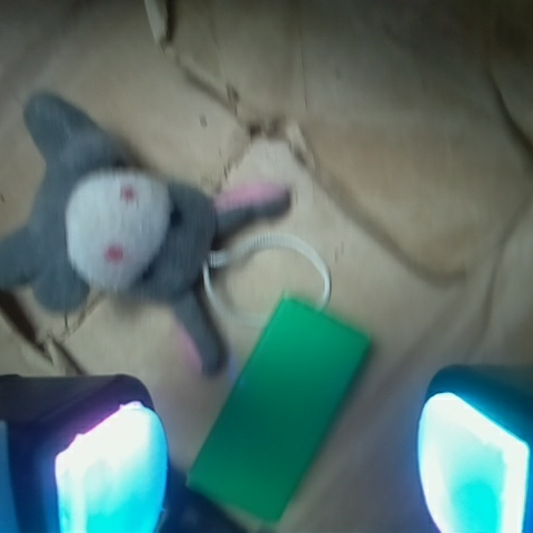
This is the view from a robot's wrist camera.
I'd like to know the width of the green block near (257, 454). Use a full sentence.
The green block near (257, 454) is roughly 0.029 metres across.
